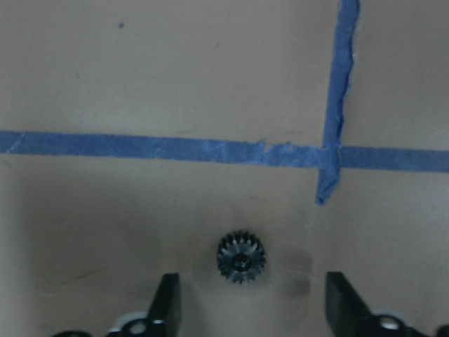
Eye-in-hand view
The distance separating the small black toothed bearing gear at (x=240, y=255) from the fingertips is 2.3 cm.
